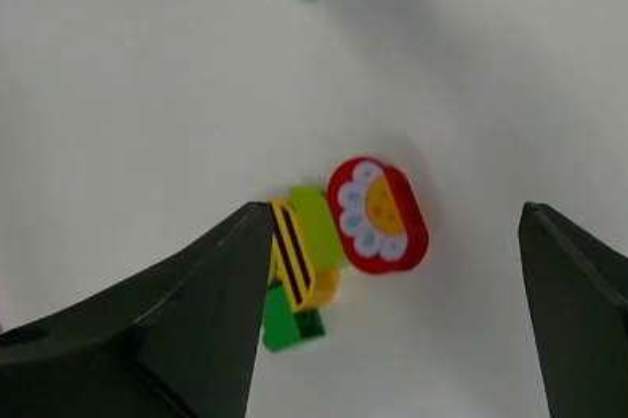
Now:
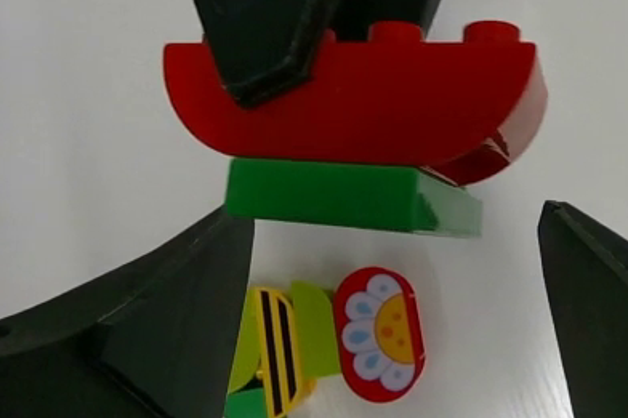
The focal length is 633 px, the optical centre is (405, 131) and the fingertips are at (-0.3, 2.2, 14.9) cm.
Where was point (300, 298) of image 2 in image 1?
[300, 203]
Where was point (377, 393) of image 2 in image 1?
[378, 265]
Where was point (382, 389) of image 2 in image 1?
[382, 261]
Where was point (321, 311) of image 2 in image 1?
[319, 210]
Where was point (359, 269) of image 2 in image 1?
[344, 162]
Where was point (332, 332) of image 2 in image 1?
[331, 222]
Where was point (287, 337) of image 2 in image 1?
[295, 238]
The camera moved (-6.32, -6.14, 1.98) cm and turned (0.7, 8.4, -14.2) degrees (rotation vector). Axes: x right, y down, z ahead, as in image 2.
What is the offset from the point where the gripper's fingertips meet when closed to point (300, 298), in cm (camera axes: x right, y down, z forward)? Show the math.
In image 1: (300, 203)
Lens distortion: small
Without the rotation = (300, 203) rotated by (-0.7, -8.4, 14.2) degrees = (186, 173)
Parallax in y = 173 - 298 = -125 px
Pixels from centre = 173 - 131 = 42 px
Depth = (focal length · move down - pixels from centre · move ahead) / parallax = (633 · (-6.14) - 42 · 1.98) / (-125) = (-3886.62 - 83.16) / (-125) = -3969.78 / (-125) = 31.8 cm
Right of the camera = (x - centre x) · depth / focal length = (300 - 405) · 31.8 / 633 = -5.3 cm
Down from the camera = (y - centre y) · depth / focal length = (298 - 131) · 31.8 / 633 = 8.4 cm
From the fingertips = (right, down, depth) - fingertips = (-5.3, 8.4, 31.8) - (-0.3, 2.2, 14.9) = (-5.0, 6.2, 16.9) cm
If I closed now, would that point be between the fingertips? no
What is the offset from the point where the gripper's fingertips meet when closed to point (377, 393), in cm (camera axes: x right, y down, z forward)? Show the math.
In image 1: (378, 265)
Lens distortion: small
Without the rotation = (378, 265) rotated by (-0.7, -8.4, 14.2) degrees = (250, 253)
Parallax in y = 253 - 393 = -140 px
Pixels from centre = 253 - 131 = 122 px
Depth = (focal length · move down - pixels from centre · move ahead) / parallax = (633 · (-6.14) - 122 · 1.98) / (-140) = (-3886.62 - 241.56) / (-140) = -4128.18 / (-140) = 29.5 cm
Right of the camera = (x - centre x) · depth / focal length = (377 - 405) · 29.5 / 633 = -1.3 cm
Down from the camera = (y - centre y) · depth / focal length = (393 - 131) · 29.5 / 633 = 12.2 cm
From the fingertips = (right, down, depth) - fingertips = (-1.3, 12.2, 29.5) - (-0.3, 2.2, 14.9) = (-1.0, 10.0, 14.6) cm
If I closed now, would that point be between the fingertips? no
